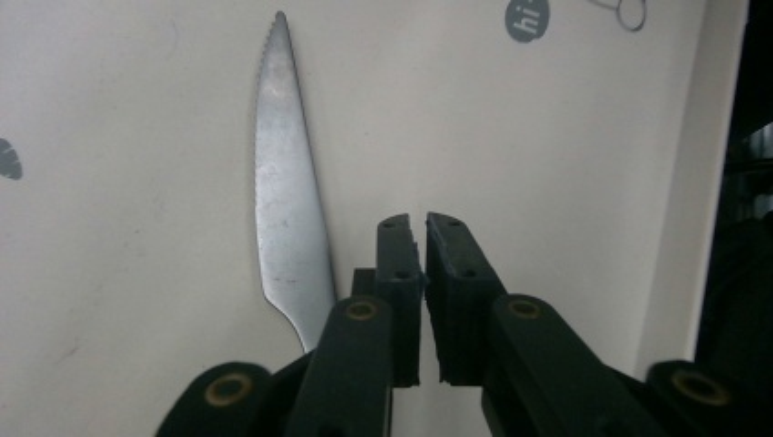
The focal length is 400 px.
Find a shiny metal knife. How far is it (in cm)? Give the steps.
Location: (294, 254)
Edges: (255, 186), (314, 179)
Size in pixels = √((314 − 255)² + (186 − 179)²) = 59 px
True size ≈ 1.9 cm
Distance from the camera = focal length × true size / size in pixels = 400 × 1.9 / 59 = 12.9 cm
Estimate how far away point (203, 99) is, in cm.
13.1
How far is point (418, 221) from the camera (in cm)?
13.5
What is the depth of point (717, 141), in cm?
15.3
